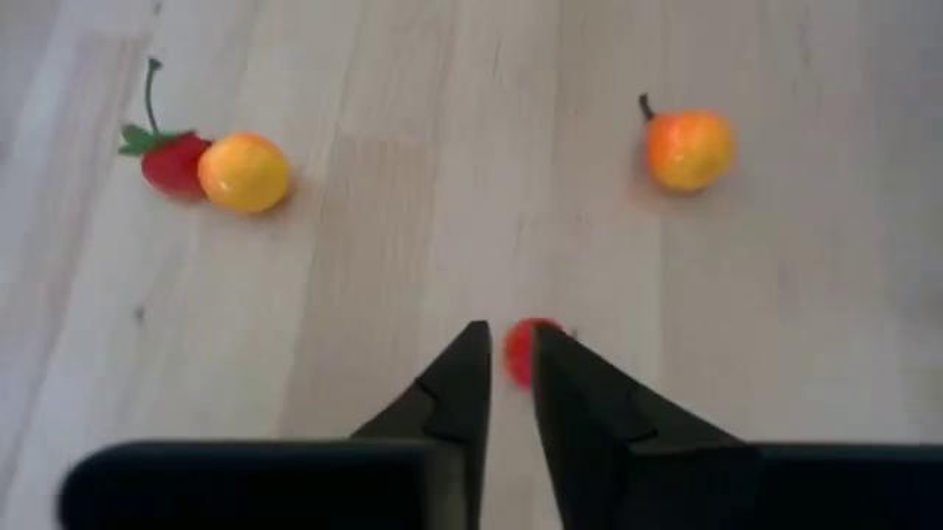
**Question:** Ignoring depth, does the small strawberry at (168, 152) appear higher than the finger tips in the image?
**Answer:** Yes.

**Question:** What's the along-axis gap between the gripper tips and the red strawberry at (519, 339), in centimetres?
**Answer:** Roughly 6.4 cm ahead of the tips.

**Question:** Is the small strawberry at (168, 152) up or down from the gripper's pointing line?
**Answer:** You'd move up.

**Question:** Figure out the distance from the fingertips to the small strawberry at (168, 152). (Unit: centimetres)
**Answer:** The gap is 16.2 cm.

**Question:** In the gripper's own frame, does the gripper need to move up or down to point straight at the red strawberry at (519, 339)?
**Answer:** The gripper should go down.

